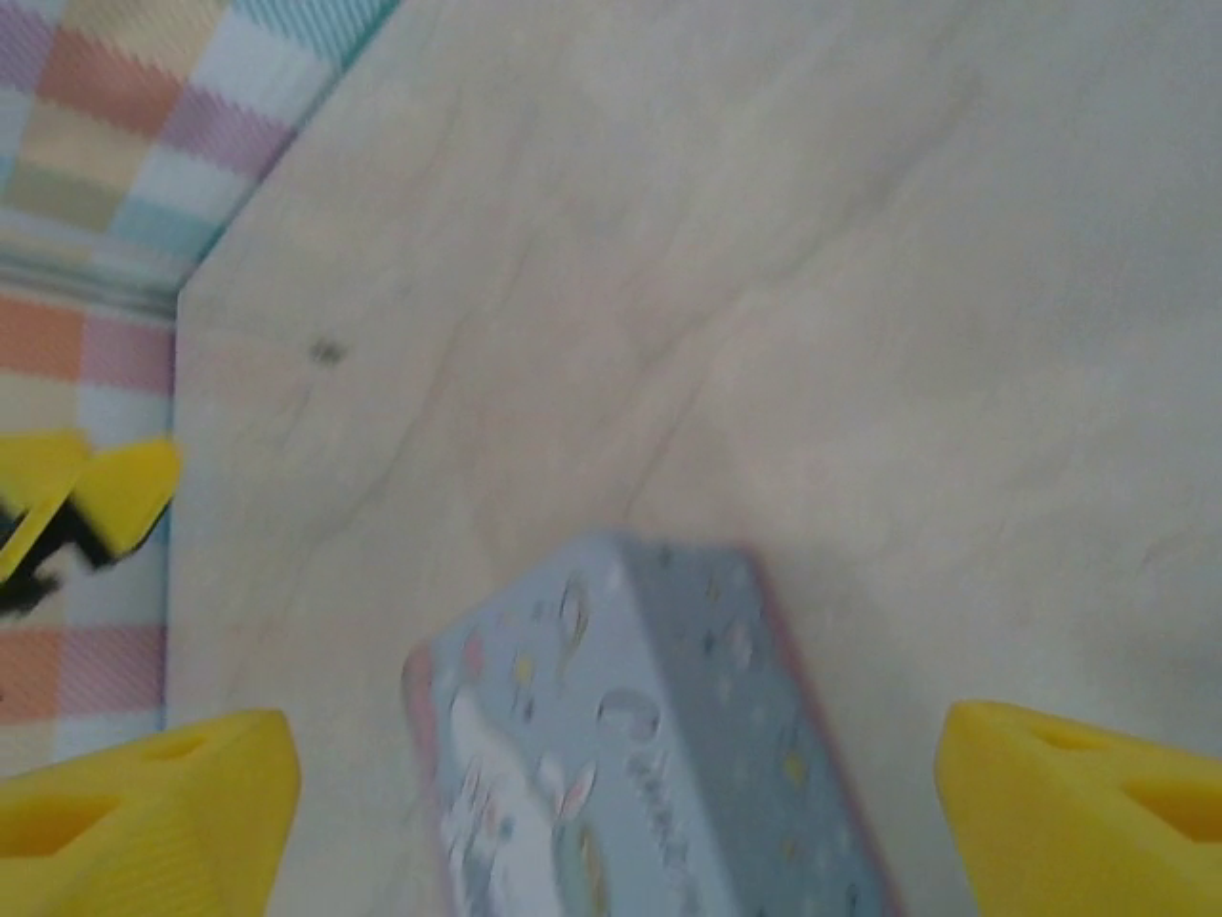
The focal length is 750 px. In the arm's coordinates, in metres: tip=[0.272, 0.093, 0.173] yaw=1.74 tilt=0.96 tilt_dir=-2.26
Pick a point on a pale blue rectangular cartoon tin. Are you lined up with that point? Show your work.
Pale blue rectangular cartoon tin: at (625, 753)
Where the gripper would land if lowered straight down: (1010, 671)
Gap right in the picture ≈ -0.080 m
Gap up in the picture ≈ -0.021 m
Picture right, in the arm's axes = (cos(yaw), sin(yaw)) = (cos(1.74), sin(1.74)) = (-0.168, 0.986)
Picture up, in the arm's axes = (-sin(yaw), cos(yaw)) = (-0.986, -0.168)
Move = gap right × picture right + gap up × picture up = -0.080 × (-0.168, 0.986) + (-0.021) × (-0.986, -0.168) = (0.034, -0.075) m
Goal = tip + move = (0.272, 0.093) + (0.034, -0.075) = (0.306, 0.018) m
Length of the move = √(0.034² + (-0.075)²) = 0.082 m
Lined up (within 0.02 m)? 0.082 ≥ 0.02, so no
